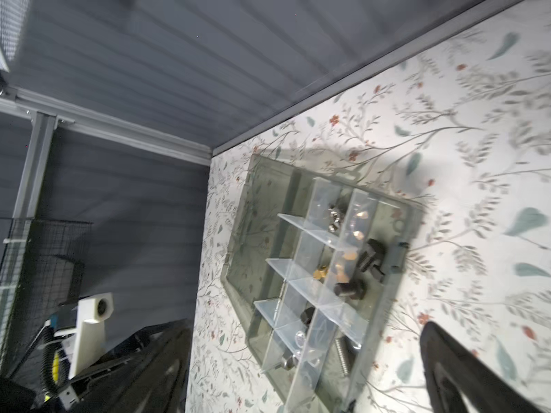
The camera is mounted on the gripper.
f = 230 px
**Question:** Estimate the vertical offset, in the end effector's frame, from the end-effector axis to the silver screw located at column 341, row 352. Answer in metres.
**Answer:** 0.214 metres down

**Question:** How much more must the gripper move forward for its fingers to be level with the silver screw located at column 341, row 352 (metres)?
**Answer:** 0.125 metres

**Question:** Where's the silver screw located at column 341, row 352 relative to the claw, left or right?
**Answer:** right

